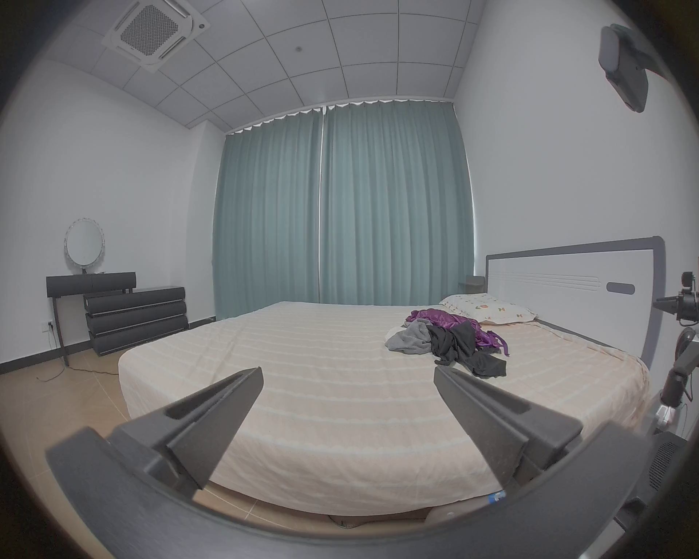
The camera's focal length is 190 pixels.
Is the spot at pixel (316, 425) more remote from the camera than the spot at pixel (514, 254)? Write 1 for yes and 0 for no.
0
In this picture, how far from the camera is the spot at pixel (506, 343)? Reply in plain English.
Around 0.64m.
Give me the depth of the spot at pixel (432, 131). Reply in plain English.
Close to 1.76m.
From where this photo was taken, how far away is the spot at pixel (198, 251)? Reply in plain English.
Roughly 2.08m.
Distance of the spot at pixel (234, 165) from the lens? Reply in plain English.
About 2.20m from the camera.
